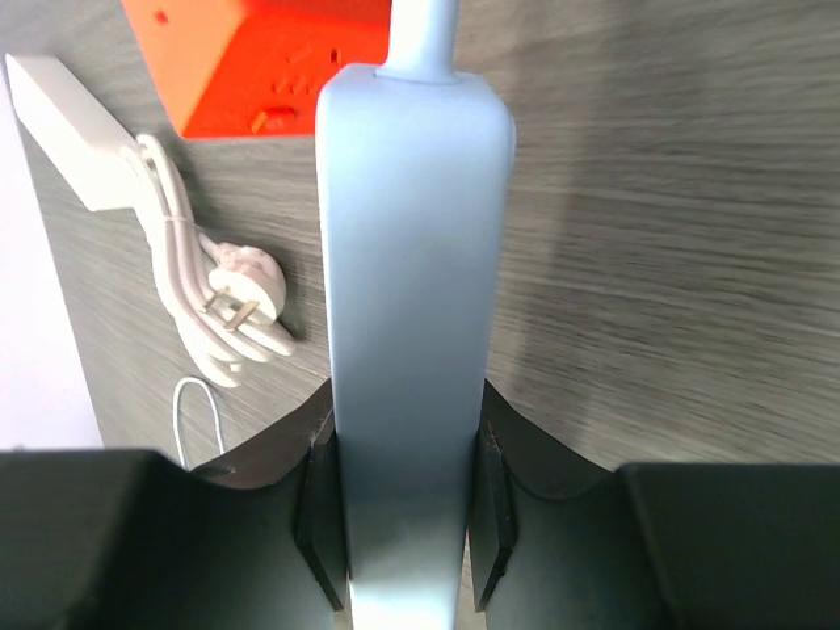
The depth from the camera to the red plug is 5.6 in.
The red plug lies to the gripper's left.
